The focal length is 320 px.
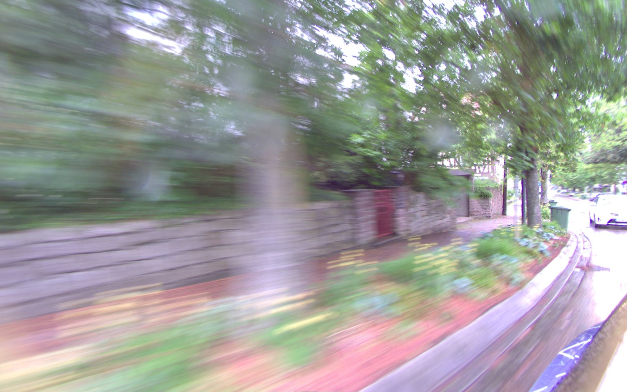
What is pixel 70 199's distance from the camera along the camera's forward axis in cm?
413

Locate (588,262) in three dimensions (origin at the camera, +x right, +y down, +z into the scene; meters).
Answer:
(6.24, 1.51, 7.24)

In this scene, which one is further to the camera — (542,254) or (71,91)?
(542,254)

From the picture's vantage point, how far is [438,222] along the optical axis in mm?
12174

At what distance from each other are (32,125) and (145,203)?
10.2 ft

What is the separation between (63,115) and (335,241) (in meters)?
6.43

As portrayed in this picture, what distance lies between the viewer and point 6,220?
3751 millimetres

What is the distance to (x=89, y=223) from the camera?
166 inches

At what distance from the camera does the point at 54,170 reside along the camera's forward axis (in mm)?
1724

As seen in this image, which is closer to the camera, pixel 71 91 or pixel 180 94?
pixel 71 91

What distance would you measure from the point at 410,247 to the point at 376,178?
4.24 m

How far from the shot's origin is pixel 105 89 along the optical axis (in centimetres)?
196

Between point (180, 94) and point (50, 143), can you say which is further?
point (180, 94)

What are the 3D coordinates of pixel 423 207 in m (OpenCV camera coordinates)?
(3.93, 0.52, 11.15)

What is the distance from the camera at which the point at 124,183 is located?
549 centimetres

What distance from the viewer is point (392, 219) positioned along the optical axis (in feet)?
32.7

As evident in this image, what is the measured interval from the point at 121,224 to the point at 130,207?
0.28 meters

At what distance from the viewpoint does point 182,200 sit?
5209 millimetres

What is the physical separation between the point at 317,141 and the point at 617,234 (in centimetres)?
1260

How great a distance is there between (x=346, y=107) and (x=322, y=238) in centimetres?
506

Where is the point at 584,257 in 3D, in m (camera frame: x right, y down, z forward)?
(6.62, 1.51, 7.81)

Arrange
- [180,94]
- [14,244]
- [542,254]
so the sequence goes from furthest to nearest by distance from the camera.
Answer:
[542,254] → [14,244] → [180,94]

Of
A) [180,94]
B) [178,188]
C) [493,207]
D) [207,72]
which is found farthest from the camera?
[493,207]
